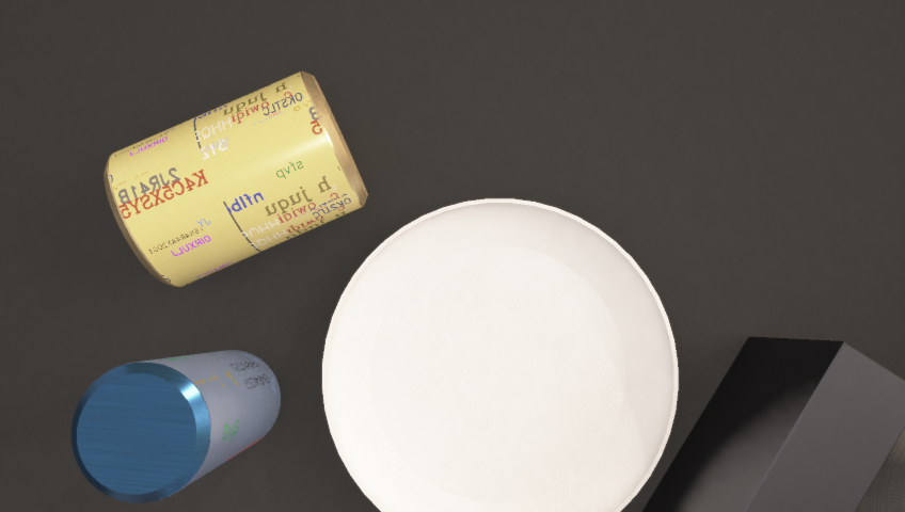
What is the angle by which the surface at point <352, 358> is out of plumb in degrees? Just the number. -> 65
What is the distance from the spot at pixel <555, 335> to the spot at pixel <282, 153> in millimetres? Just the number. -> 175
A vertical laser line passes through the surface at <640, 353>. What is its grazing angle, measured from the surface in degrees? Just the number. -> 66
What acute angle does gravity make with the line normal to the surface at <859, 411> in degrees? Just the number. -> 0
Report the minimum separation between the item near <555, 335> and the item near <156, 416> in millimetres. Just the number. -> 25
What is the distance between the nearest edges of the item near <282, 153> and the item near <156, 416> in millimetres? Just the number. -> 36
